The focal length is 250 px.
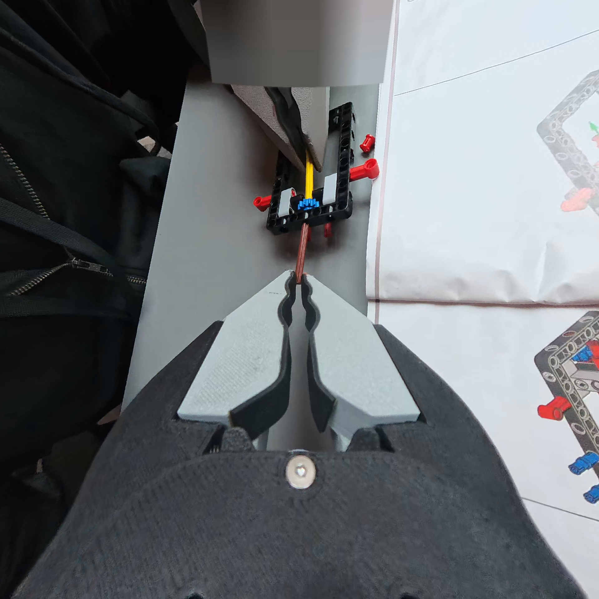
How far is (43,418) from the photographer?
22.6cm

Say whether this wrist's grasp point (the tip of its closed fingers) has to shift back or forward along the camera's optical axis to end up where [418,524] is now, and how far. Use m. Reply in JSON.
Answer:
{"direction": "back", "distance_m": 0.110}

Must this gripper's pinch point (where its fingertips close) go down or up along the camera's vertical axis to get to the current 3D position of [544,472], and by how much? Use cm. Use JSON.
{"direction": "down", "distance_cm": 8.8}

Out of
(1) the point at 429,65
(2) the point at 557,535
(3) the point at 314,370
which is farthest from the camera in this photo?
(1) the point at 429,65

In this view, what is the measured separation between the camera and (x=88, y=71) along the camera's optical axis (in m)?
0.259

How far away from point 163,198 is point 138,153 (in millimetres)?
62

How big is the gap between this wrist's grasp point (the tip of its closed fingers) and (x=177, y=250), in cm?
16.2

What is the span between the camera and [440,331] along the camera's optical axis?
0.431ft

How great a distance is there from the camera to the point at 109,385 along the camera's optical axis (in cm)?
27.3

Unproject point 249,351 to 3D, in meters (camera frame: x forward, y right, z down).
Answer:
(0.083, -0.016, 0.017)

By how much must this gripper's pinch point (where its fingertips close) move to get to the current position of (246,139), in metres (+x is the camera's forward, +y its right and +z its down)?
(0.070, -0.046, -0.127)

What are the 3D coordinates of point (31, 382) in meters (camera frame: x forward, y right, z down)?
(0.211, -0.225, 0.070)

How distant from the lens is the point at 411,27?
15.9cm

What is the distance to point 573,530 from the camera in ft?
0.332

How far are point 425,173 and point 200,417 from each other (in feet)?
0.522

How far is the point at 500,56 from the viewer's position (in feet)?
0.434

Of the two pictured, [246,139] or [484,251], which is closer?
[484,251]

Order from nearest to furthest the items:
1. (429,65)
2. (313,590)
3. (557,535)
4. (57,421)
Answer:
(313,590), (557,535), (429,65), (57,421)

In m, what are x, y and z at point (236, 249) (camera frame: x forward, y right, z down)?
(0.215, -0.054, -0.043)

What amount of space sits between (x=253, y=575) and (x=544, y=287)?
0.142 metres

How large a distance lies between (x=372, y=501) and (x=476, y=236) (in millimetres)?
128

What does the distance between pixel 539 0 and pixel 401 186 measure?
0.352 feet

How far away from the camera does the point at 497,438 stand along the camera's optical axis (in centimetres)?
11.5

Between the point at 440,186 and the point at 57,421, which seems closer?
the point at 440,186

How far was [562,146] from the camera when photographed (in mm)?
114

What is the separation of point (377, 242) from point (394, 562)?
130mm

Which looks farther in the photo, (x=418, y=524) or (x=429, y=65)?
(x=429, y=65)
